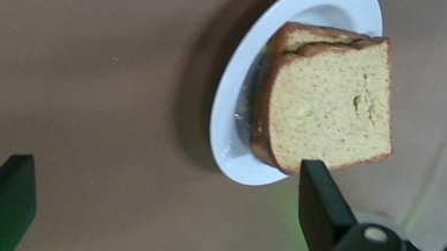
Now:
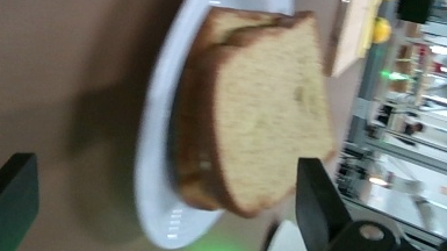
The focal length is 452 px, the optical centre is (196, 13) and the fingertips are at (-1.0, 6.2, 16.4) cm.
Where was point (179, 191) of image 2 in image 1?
[250, 146]
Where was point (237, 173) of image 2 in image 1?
[282, 142]
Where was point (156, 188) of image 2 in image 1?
[227, 138]
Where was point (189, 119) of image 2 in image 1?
[259, 97]
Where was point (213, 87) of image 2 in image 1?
[273, 80]
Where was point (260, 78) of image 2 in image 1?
[317, 81]
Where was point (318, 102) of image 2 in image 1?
[378, 112]
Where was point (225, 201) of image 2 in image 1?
[273, 159]
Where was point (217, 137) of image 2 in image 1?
[270, 114]
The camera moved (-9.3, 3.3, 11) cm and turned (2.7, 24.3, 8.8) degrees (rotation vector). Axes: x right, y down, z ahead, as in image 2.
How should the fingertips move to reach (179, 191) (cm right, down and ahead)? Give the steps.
Same point in image 1: (250, 146)
Lens distortion: small
Without the rotation = (250, 146) rotated by (-2.7, -24.3, -8.8) degrees = (77, 179)
Shift in x = 77 - 179 = -102 px
Pixels from centre = 77 - 196 = -119 px
Depth = (focal length · move right - pixels from centre · move ahead) / shift = (452 · (-9.3) - (-119) · 11) / (-102) = (-4203.6 - (-1309)) / (-102) = -2894.6 / (-102) = 28.4 cm
Right of the camera = (x - centre x) · depth / focal length = (179 - 196) · 28.4 / 452 = -1.1 cm
Down from the camera = (y - centre y) · depth / focal length = (191 - 13) · 28.4 / 452 = 11.2 cm
Offset = (right, down, depth) - fingertips = (-1.1, 11.2, 28.4) - (-1.0, 6.2, 16.4) = (-0.1, 5.0, 12.0) cm
Would the fingertips close on that exact spot? no
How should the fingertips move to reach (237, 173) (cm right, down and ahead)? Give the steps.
Same point in image 1: (282, 142)
Lens distortion: small
Without the rotation = (282, 142) rotated by (-2.7, -24.3, -8.8) degrees = (109, 166)
Shift in x = 109 - 237 = -128 px
Pixels from centre = 109 - 196 = -87 px
Depth = (focal length · move right - pixels from centre · move ahead) / shift = (452 · (-9.3) - (-87) · 11) / (-128) = (-4203.6 - (-957)) / (-128) = -3246.6 / (-128) = 25.4 cm
Right of the camera = (x - centre x) · depth / focal length = (237 - 196) · 25.4 / 452 = 2.3 cm
Down from the camera = (y - centre y) · depth / focal length = (173 - 13) · 25.4 / 452 = 9.0 cm
Offset = (right, down, depth) - fingertips = (2.3, 9.0, 25.4) - (-1.0, 6.2, 16.4) = (3.3, 2.8, 9.0) cm
Would the fingertips close on that exact spot? no
